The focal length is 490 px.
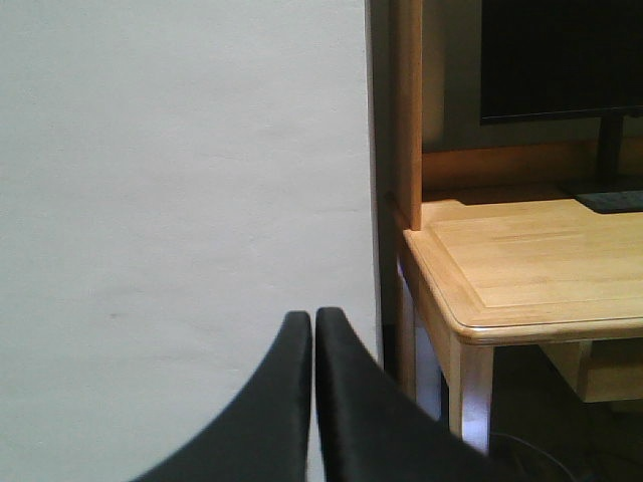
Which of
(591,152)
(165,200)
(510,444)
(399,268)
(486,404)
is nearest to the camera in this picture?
(486,404)

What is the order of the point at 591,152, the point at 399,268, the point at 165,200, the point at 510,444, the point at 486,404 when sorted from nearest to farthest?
the point at 486,404 < the point at 165,200 < the point at 399,268 < the point at 591,152 < the point at 510,444

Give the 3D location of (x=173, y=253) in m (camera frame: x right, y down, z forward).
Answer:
(-0.234, 0.057, 0.842)

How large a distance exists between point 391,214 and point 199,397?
51.5 cm

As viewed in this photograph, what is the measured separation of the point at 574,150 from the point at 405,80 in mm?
431

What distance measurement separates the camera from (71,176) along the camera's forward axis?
798 mm

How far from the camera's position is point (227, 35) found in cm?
72.9

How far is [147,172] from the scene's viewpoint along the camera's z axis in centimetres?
79.6

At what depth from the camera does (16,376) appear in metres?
0.925

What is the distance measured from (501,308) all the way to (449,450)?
54.7 cm

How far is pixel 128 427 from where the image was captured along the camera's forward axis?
966mm

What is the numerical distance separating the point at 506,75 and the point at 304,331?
81.7cm

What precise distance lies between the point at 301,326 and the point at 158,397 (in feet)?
3.067

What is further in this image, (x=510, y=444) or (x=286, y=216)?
(x=510, y=444)

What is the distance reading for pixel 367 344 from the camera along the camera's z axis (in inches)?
35.31

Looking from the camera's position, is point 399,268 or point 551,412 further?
point 551,412

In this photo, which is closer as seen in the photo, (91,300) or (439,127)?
(91,300)

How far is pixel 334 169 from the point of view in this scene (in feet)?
2.592

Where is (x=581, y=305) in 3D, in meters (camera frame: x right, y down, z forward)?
(0.303, 0.096, 0.564)

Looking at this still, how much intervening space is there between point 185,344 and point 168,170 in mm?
324

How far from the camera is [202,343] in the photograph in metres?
0.901

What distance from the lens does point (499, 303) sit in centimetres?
57.9

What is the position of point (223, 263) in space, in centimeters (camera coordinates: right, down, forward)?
(-15.0, 7.4, 84.8)
